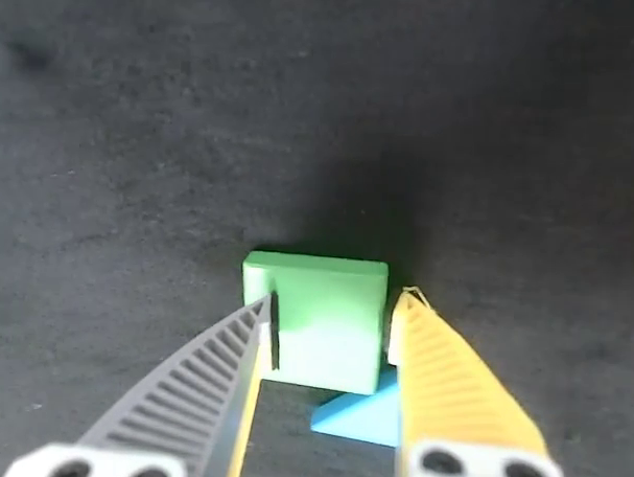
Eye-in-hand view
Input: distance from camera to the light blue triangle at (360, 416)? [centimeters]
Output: about 14.5 cm
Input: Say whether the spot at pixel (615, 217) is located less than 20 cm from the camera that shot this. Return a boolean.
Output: true
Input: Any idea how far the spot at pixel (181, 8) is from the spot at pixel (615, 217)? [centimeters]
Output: about 11.5 cm
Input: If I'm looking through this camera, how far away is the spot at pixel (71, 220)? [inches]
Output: about 5.4 in
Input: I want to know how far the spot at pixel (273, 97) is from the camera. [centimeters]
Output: about 11.7 cm
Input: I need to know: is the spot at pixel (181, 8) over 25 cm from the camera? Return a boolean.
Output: false
